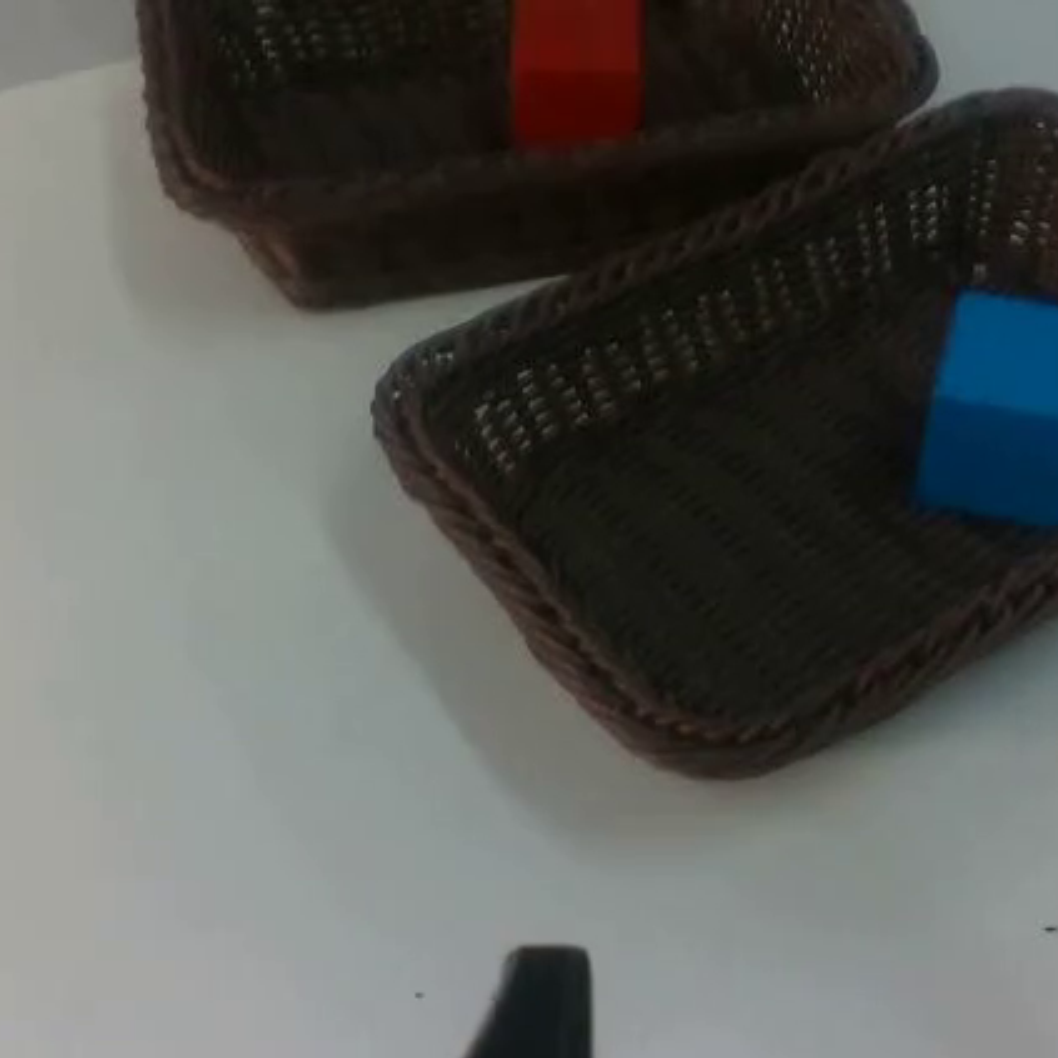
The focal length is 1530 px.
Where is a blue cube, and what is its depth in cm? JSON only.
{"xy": [1011, 426], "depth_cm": 47.6}
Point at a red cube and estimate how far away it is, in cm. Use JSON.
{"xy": [576, 48], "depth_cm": 59.0}
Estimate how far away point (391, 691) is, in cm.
49.0
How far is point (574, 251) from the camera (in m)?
0.60
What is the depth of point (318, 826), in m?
0.46
